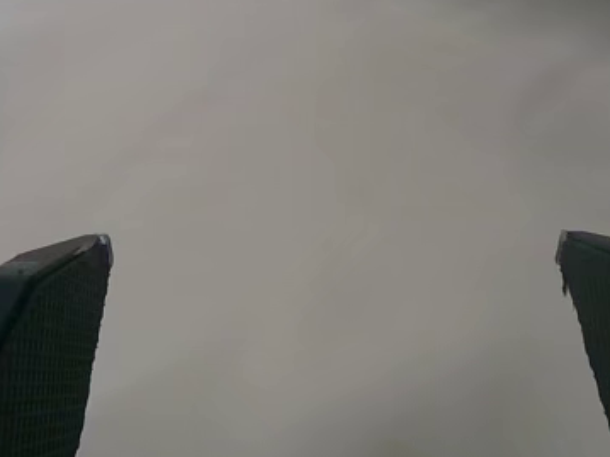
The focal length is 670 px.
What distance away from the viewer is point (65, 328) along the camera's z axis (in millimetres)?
83

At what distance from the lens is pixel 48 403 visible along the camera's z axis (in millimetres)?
76

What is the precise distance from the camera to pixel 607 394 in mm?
92

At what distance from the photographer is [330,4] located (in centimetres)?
29.2

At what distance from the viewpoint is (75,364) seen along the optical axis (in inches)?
3.39

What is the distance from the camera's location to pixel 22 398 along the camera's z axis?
2.72 inches
